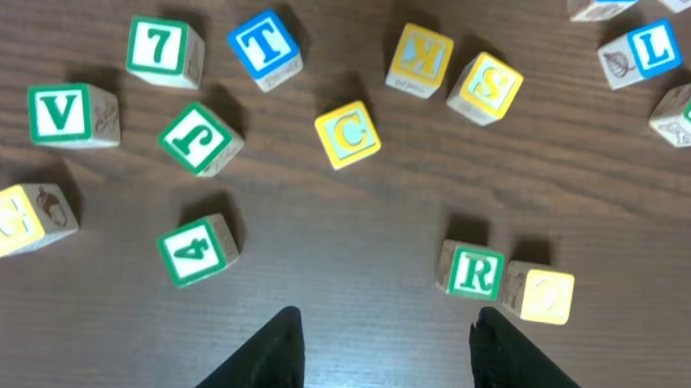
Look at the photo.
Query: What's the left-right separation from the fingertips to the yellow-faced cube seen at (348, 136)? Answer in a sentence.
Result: To be in line with the yellow-faced cube seen at (348, 136), the fingertips should slide 2.0 cm left.
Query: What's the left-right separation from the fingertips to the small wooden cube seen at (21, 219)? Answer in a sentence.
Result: To be in line with the small wooden cube seen at (21, 219), the fingertips should slide 18.8 cm left.
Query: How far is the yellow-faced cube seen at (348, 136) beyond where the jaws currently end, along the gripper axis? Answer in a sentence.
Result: The along-axis distance from the fingertips to the yellow-faced cube seen at (348, 136) works out to 15.2 cm.
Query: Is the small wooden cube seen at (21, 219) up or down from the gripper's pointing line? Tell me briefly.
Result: It's down in the gripper's frame.
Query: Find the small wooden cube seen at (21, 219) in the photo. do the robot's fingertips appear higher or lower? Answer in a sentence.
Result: In the photo, the robot's fingertips appear lower than the small wooden cube seen at (21, 219).
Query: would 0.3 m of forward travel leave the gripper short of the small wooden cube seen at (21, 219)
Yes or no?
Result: No.
